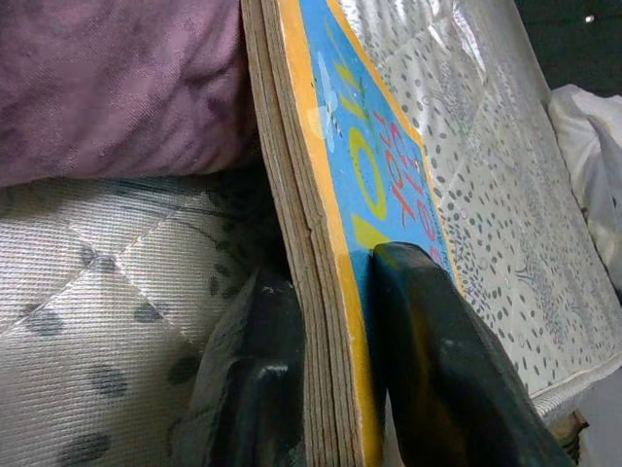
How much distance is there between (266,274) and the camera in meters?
0.088

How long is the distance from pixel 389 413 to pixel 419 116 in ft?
0.756

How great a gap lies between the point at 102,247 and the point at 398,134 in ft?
0.481

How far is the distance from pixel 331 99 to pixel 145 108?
58 millimetres

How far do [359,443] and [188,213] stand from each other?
0.246 feet

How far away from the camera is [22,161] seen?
6.5 centimetres

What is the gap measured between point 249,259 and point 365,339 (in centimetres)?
5.4

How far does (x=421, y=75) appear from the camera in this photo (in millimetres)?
297

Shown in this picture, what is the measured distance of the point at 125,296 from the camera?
0.094 metres

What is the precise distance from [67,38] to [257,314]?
2.11 inches

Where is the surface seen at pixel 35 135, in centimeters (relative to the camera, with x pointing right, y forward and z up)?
(-4.4, 6.3, 1.6)

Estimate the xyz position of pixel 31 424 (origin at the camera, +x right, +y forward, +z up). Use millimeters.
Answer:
(-52, 74, -35)

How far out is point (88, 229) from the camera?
93mm

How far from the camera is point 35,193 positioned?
0.087m

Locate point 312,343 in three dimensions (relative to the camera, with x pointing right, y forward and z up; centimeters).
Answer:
(0.0, 7.7, -2.1)

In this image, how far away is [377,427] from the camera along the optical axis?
0.074 metres

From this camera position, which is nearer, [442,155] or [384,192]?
[384,192]

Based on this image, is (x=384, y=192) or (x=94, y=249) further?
(x=384, y=192)

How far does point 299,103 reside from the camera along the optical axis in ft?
0.310

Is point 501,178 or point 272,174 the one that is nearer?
point 272,174

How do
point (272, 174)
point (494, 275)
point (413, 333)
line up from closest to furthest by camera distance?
point (413, 333)
point (272, 174)
point (494, 275)

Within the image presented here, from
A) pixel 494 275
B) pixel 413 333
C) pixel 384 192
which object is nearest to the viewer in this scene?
pixel 413 333

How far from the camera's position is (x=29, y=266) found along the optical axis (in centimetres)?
8.2
